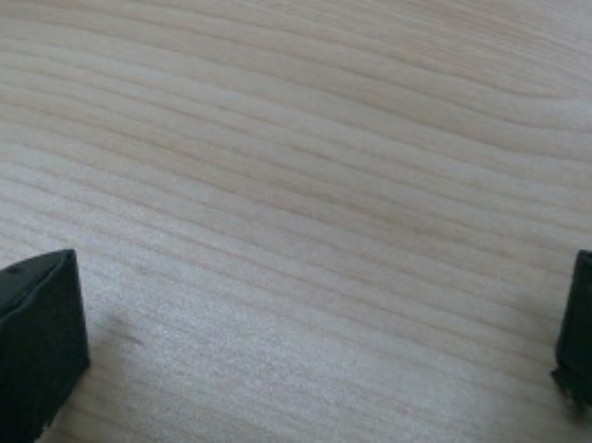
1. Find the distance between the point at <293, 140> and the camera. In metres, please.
0.120m or so.
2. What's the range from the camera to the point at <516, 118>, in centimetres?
I'd say 12.5cm.
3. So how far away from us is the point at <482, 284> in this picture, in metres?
Somewhere near 0.104m.
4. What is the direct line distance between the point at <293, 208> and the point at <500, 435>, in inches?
approx 2.4in
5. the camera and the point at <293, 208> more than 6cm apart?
Yes.
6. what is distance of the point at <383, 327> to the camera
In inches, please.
Approximately 3.9in.
